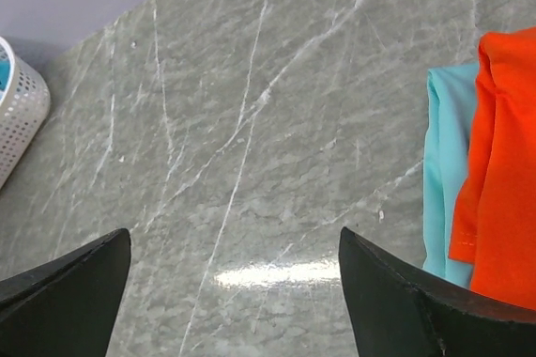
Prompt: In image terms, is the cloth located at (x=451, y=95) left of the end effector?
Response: Nope.

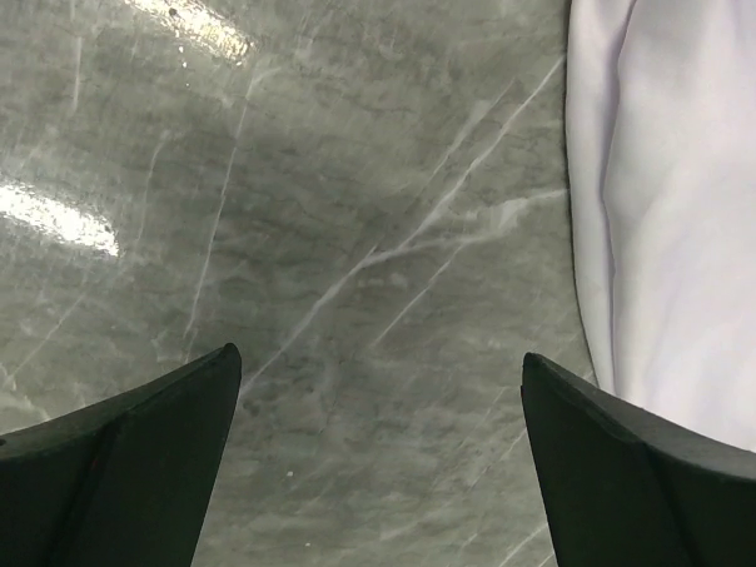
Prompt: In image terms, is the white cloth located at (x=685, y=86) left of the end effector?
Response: Nope.

